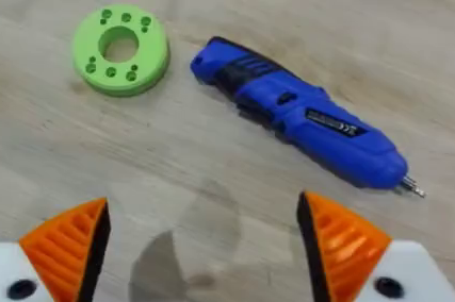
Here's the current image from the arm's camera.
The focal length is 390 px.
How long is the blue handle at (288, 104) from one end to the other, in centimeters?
19.9 centimeters
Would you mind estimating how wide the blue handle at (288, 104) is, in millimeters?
52 millimeters
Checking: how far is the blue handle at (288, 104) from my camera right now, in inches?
12.9 inches
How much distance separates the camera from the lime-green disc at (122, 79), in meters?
0.356 meters
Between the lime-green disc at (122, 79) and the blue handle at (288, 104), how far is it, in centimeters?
15.0 centimeters
